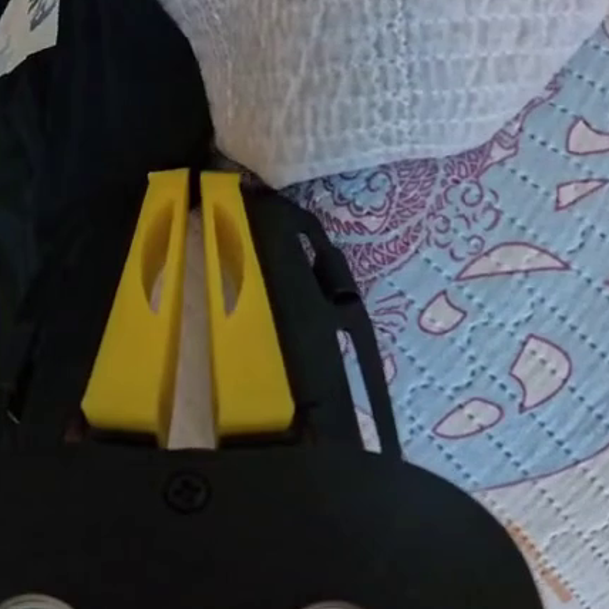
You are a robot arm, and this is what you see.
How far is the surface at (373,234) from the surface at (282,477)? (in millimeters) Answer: 105 millimeters.
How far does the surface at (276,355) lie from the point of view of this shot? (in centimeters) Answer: 7.5 centimeters.
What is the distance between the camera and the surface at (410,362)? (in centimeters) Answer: 13.9 centimeters.
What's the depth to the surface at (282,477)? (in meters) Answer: 0.057 meters.
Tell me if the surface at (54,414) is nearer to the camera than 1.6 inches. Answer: Nope.
